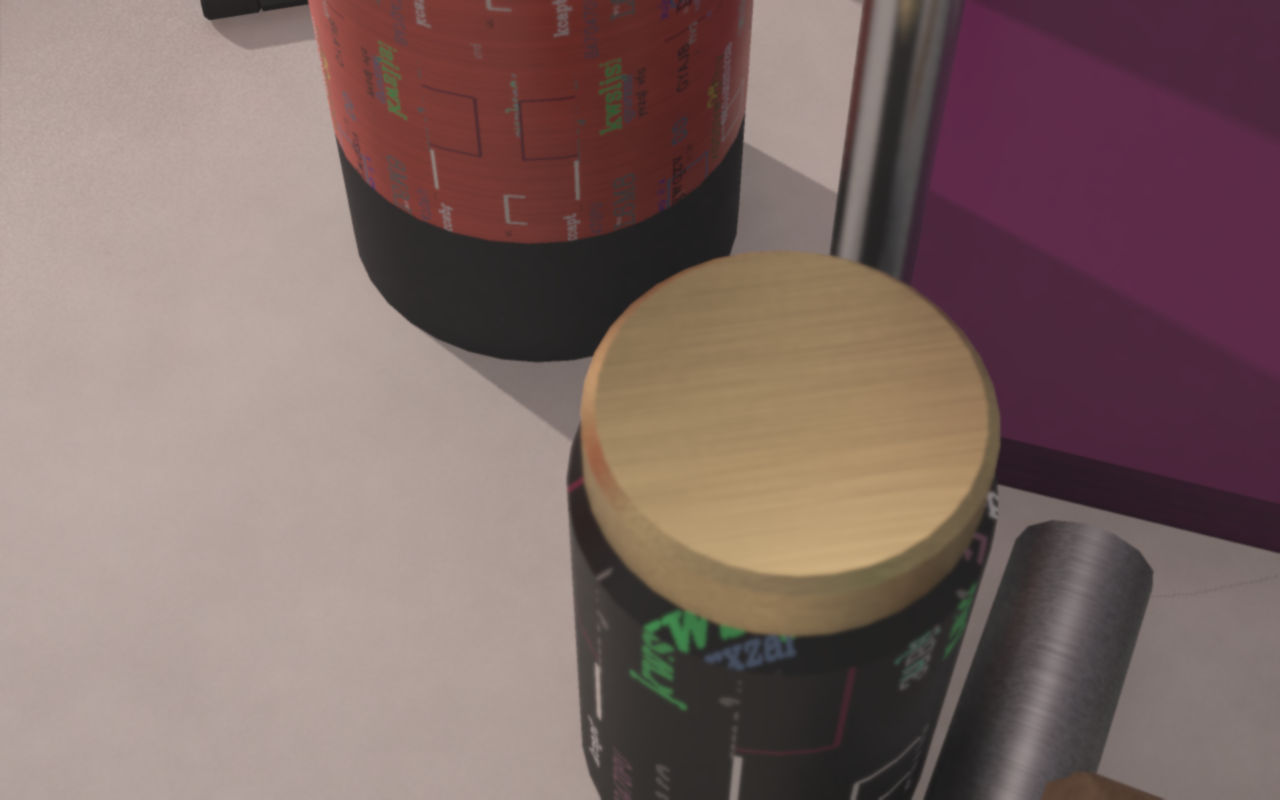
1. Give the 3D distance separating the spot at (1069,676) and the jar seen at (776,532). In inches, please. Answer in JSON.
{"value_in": 4.0}
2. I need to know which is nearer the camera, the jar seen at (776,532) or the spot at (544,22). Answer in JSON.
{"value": "jar seen at (776,532)"}
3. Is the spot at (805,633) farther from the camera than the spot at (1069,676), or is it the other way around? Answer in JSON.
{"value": "spot at (1069,676)"}
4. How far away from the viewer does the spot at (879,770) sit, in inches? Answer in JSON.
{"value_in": 11.7}
